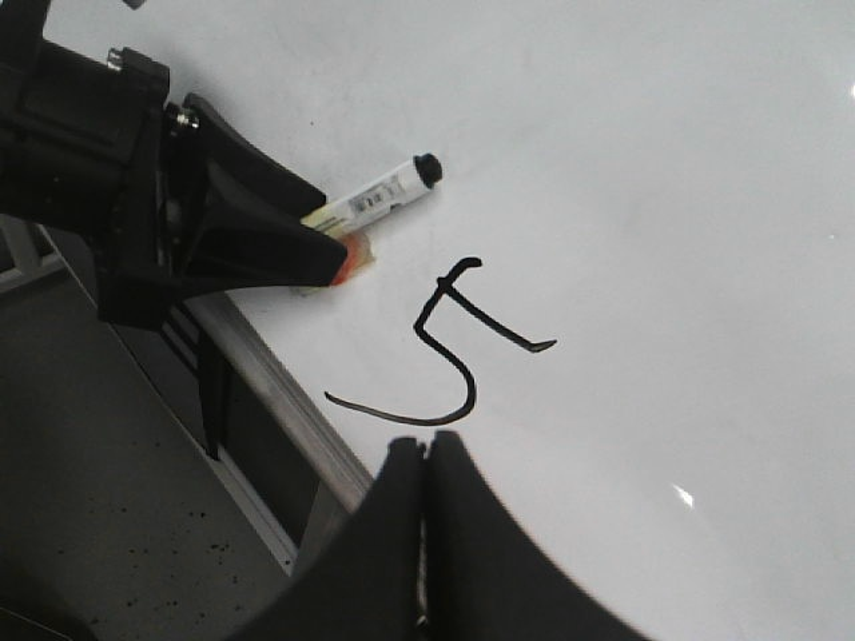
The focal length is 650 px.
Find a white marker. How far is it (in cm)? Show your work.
Location: (414, 179)
Endpoints: (367, 185), (383, 215)
Span in pixels = √((383 - 367)² + (215 - 185)²) = 34 px
Physical span ≈ 1.4 cm
Depth = focal length · physical span / span in pixels = 650 · 1.4 / 34 = 26.8 cm
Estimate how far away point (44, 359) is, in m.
1.241
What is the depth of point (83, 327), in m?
1.253
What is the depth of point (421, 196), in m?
0.303
